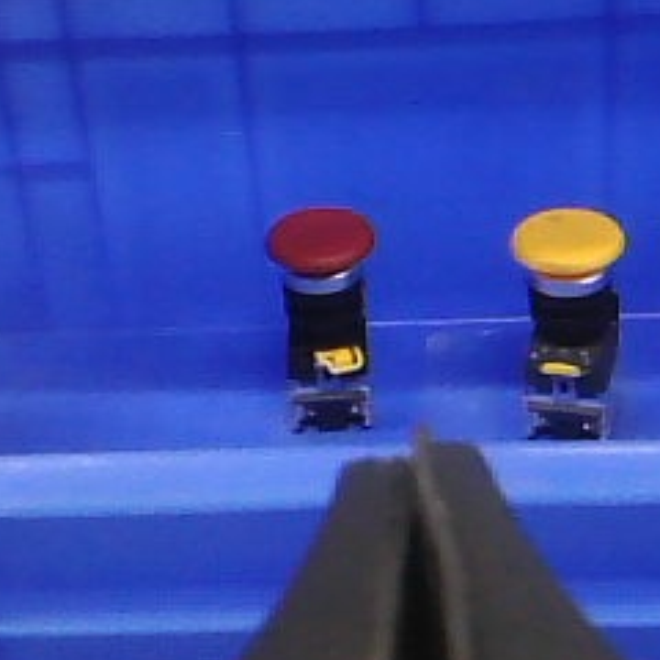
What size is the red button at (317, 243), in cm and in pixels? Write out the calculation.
Physical size ~ 3.8 cm
Endpoints: (268, 243), (375, 243)
Size in the image = 375 - 268 = 107 px
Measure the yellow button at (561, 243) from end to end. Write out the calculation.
Physical size ~ 4.0 cm
Endpoints: (510, 243), (628, 243)
Size in the image = 628 - 510 = 118 px
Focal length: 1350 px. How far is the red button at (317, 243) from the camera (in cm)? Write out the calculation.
Distance from the camera = focal length * physical size / size in the image = 1350 * 3.8 / 107 = 47.9 cm
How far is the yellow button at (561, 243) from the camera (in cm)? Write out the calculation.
Distance from the camera = focal length * physical size / size in the image = 1350 * 4.0 / 118 = 45.8 cm
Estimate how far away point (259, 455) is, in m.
0.223
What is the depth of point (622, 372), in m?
0.519
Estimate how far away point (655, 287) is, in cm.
54.6
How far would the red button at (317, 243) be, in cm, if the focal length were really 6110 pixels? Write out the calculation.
Distance from the camera = focal length * physical size / size in the image = 6110 * 3.8 / 107 = 217.0 cm
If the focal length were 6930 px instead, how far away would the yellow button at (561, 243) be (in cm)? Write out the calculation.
Distance from the camera = focal length * physical size / size in the image = 6930 * 4.0 / 118 = 234.9 cm
